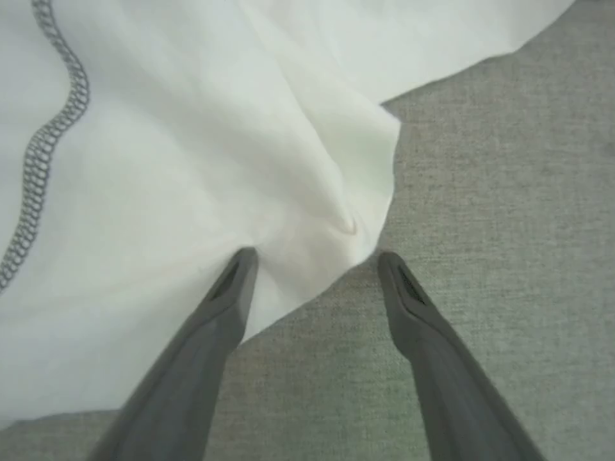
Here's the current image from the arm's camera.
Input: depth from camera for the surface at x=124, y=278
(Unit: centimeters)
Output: 9.8
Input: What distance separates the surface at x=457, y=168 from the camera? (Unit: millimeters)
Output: 104
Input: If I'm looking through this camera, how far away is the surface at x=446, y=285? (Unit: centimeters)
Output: 10.3
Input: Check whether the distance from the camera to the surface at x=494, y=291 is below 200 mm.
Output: yes
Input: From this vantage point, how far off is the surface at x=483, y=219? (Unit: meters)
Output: 0.104
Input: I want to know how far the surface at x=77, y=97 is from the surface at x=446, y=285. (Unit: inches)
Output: 5.2
